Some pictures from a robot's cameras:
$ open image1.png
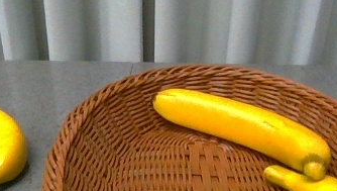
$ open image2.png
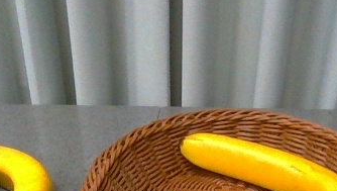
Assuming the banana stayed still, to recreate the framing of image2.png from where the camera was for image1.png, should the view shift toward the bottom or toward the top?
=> toward the top
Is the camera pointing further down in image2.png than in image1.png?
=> no
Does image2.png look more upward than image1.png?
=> yes
